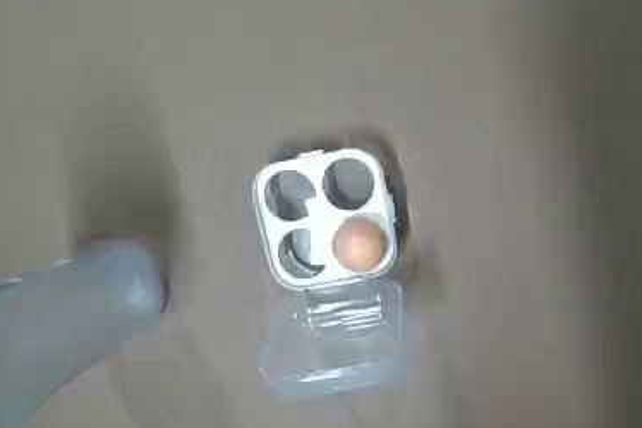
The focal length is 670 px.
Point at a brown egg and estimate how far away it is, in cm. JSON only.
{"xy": [357, 241], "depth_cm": 49.7}
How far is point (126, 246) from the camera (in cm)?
56.1
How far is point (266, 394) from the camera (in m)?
0.593
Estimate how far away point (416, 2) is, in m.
0.500
